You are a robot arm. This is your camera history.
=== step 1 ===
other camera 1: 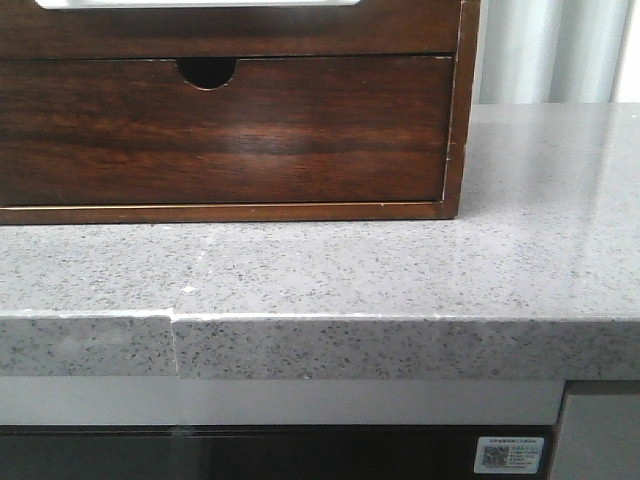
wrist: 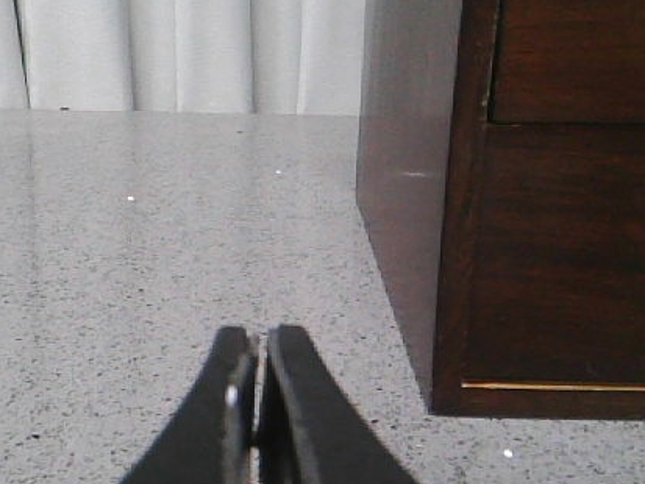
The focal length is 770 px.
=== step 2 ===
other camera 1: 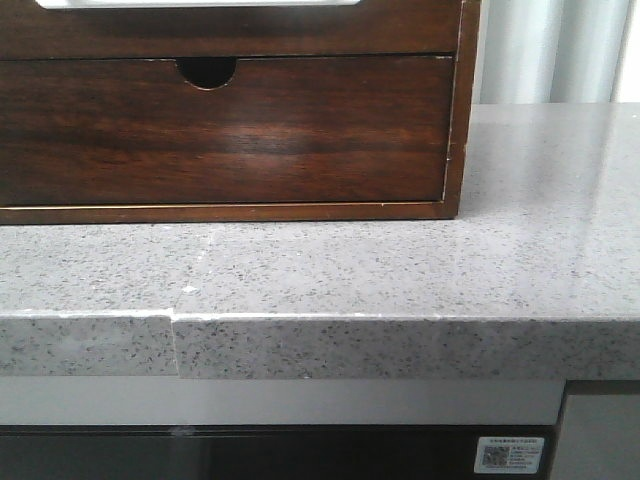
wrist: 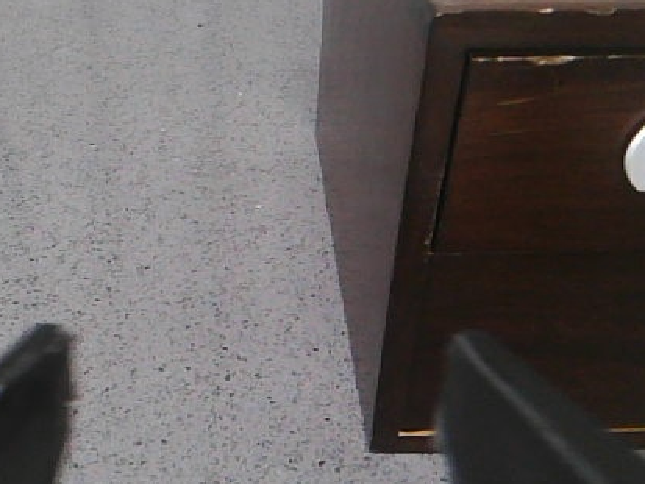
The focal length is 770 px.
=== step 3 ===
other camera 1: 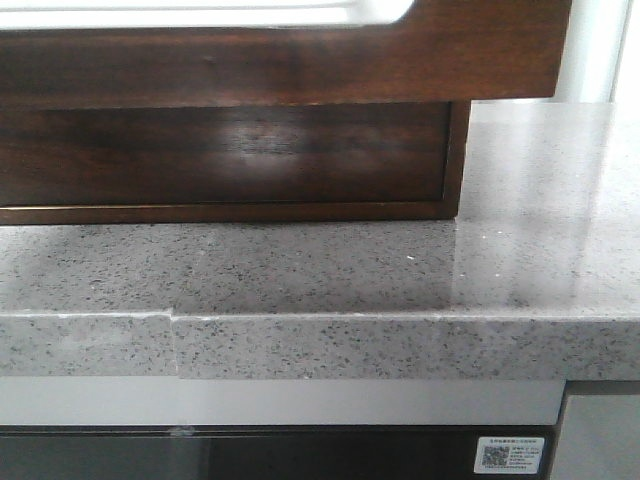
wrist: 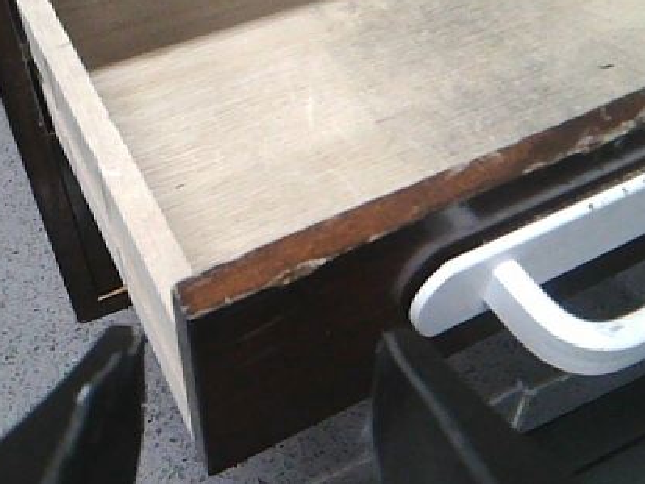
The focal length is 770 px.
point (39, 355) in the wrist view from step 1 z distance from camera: 336 millimeters
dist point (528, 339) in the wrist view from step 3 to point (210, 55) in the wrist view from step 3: 188 millimeters
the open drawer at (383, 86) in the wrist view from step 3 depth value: 311 millimeters
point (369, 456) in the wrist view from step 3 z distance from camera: 334 millimeters
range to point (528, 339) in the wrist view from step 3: 187 millimeters
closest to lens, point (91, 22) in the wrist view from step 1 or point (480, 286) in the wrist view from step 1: Point (480, 286) in the wrist view from step 1
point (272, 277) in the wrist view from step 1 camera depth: 417 millimeters
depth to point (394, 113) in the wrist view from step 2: 272 millimeters
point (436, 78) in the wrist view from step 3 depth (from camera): 316 millimeters
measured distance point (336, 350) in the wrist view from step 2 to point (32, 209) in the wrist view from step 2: 210 millimeters
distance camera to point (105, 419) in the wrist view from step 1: 298 millimeters
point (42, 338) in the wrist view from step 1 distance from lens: 350 millimeters
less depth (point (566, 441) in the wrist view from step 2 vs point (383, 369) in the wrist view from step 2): Point (566, 441) in the wrist view from step 2
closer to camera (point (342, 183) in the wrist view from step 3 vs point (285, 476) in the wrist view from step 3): Point (342, 183) in the wrist view from step 3
